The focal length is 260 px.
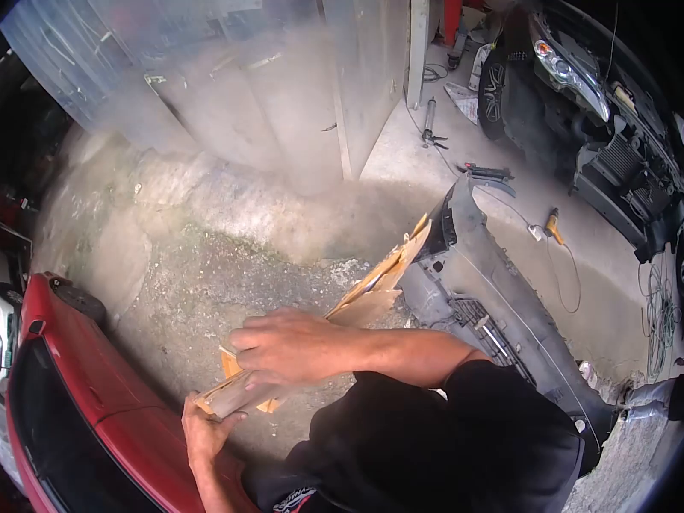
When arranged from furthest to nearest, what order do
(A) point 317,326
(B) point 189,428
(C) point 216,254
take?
(C) point 216,254, (B) point 189,428, (A) point 317,326

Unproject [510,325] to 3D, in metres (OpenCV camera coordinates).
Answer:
(1.042, 0.402, 1.322)

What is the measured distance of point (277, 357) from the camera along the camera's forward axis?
25.2cm

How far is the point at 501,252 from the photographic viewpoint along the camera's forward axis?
3.831ft

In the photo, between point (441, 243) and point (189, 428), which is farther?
point (441, 243)

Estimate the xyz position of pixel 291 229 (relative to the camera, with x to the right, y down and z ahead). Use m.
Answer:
(-0.331, -0.178, 1.701)

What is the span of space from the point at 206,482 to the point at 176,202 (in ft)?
7.534

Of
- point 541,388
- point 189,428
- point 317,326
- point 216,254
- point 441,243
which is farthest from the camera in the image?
point 216,254

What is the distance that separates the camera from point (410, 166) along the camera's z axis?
167.2 cm

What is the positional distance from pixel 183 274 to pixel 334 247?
4.014 feet

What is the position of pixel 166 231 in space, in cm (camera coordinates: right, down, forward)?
(-156.3, -24.5, 196.4)

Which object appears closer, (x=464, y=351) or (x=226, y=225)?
(x=464, y=351)

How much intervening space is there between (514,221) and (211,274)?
7.108 feet

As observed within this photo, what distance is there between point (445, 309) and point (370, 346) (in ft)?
4.084

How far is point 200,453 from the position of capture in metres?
0.299

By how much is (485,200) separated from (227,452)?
235.4 centimetres

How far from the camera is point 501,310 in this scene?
1.343m

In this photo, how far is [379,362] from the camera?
0.291m

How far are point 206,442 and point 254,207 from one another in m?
1.662

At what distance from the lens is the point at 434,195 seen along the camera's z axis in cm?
161.9

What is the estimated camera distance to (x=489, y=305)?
4.381 feet

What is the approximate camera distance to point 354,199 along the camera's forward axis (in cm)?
168.0

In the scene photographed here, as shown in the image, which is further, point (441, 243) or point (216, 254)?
point (216, 254)
